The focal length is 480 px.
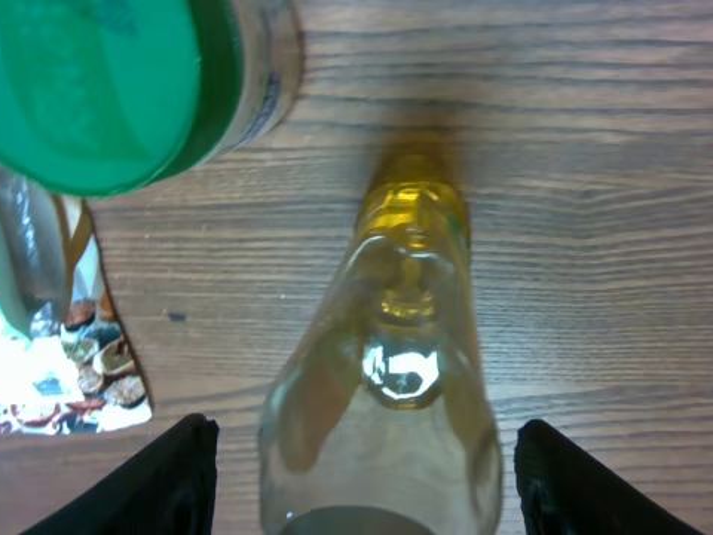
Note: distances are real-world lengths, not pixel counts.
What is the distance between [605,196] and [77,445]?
303 mm

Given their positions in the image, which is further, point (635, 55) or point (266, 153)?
point (266, 153)

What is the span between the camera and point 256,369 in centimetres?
23.8

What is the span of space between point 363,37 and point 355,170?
48 mm

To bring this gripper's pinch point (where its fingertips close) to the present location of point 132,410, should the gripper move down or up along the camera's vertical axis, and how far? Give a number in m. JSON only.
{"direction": "down", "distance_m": 0.038}

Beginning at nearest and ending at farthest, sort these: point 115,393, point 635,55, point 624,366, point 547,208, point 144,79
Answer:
point 144,79 → point 635,55 → point 547,208 → point 624,366 → point 115,393

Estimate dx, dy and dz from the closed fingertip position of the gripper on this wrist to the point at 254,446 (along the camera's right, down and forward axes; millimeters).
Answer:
(-58, 61, 164)

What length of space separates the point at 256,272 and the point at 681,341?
0.185 meters

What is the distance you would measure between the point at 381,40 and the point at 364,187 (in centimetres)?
5.4

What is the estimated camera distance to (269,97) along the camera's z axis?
0.147 metres

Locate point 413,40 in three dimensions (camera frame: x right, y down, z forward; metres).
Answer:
(0.020, -0.080, 0.168)

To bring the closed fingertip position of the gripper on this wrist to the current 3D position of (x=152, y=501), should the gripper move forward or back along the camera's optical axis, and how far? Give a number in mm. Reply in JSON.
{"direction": "back", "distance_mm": 25}

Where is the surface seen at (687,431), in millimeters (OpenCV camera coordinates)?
(152, 76, 214)

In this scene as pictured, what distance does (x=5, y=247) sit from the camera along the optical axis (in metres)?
0.194

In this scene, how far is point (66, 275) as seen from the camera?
214 millimetres

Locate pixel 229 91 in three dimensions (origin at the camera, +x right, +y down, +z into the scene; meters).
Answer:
(-0.031, -0.043, 0.118)

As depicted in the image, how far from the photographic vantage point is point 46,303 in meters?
0.209

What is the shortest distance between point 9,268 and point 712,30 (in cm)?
26.9

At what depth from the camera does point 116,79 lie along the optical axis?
106 mm

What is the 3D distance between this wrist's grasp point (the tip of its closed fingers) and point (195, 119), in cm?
7.9

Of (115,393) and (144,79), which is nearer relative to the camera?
(144,79)

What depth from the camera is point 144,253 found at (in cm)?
22.2

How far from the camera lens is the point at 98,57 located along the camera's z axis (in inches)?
4.11

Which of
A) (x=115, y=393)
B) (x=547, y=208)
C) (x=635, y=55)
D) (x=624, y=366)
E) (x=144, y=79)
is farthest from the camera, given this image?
(x=115, y=393)

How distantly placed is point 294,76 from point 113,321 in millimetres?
149

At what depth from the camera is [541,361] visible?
211mm
